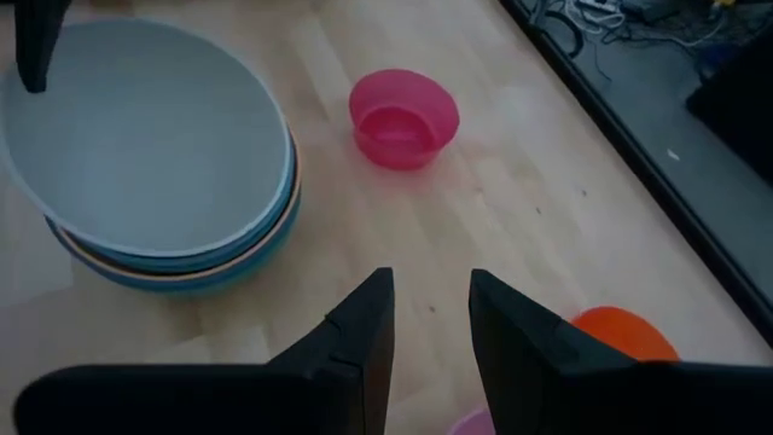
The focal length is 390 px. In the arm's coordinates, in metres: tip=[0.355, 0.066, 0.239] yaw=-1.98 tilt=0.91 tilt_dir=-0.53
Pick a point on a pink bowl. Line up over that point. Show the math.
Pink bowl: at (404, 112)
Going straight down, the gripper lands at: (360, 396)
Offset right in the image ~ 0.039 m
Offset up in the image ~ 0.311 m
Image right, in the arm's axes = (cos(yaw), sin(yaw)) = (cos(-1.98), sin(-1.98)) = (-0.398, -0.917)
Image up, in the arm's axes = (-sin(yaw), cos(yaw)) = (0.917, -0.398)
Move = offset right * image right + offset up * image up = 0.039 * (-0.398, -0.917) + 0.311 * (0.917, -0.398) = (0.270, -0.160) m
Goal = tip + move = (0.355, 0.066) + (0.270, -0.160) = (0.625, -0.094) m
Distance to move = sqrt(0.270**2 + (-0.160)**2) = 0.314 m
Lined up to begin with (within 0.02 m)? 0.314 >= 0.02, so no
